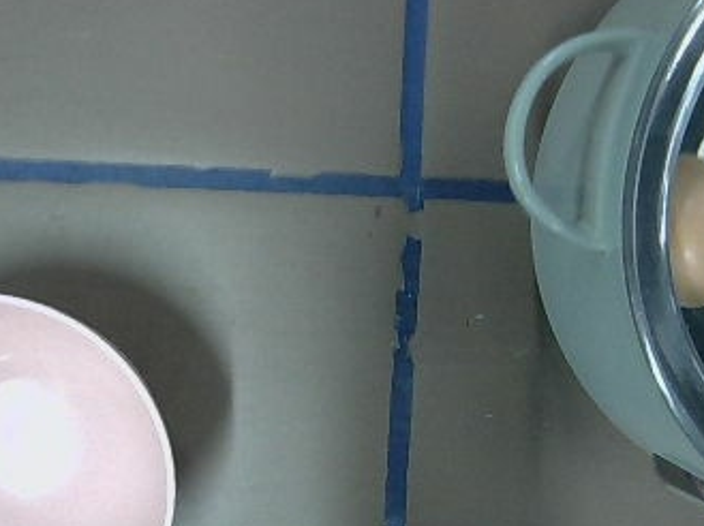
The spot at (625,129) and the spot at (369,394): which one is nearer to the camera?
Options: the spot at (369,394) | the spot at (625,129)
the spot at (625,129)
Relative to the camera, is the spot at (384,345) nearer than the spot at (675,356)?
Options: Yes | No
No
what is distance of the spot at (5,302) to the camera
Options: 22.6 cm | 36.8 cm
36.8 cm
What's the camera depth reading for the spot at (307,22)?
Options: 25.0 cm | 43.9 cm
43.9 cm
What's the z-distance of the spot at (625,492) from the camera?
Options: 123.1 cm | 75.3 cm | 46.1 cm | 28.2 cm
46.1 cm
